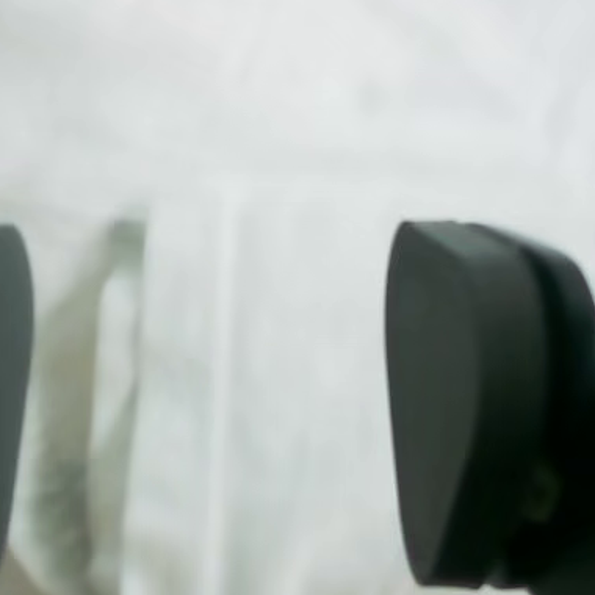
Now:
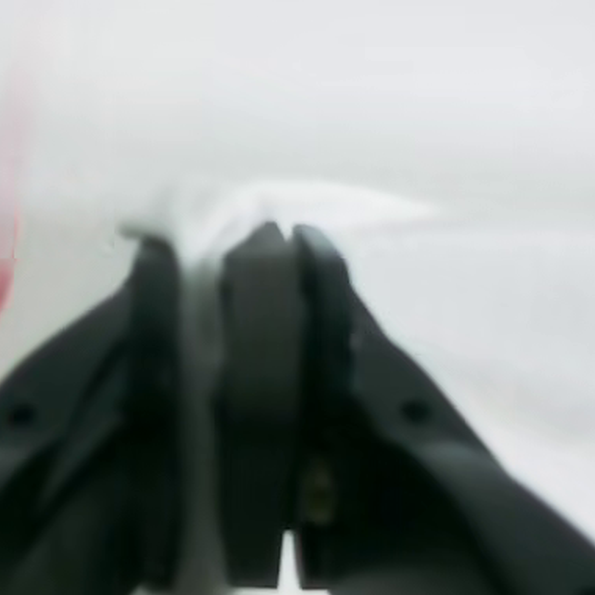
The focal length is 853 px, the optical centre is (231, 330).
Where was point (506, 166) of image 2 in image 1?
out of view
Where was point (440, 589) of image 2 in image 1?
on the gripper
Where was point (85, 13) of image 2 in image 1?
out of view
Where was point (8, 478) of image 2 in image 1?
on the gripper
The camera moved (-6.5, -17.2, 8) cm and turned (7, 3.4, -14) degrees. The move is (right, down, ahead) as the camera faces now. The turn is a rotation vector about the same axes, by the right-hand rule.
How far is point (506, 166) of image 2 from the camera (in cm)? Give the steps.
Match in image 1: out of view, so can't triangulate
Depth by eye ≈ 22.2 cm
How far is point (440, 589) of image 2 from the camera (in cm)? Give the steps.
Match in image 1: it moves with the camera, so can't triangulate
Depth by eye ≈ 7.4 cm
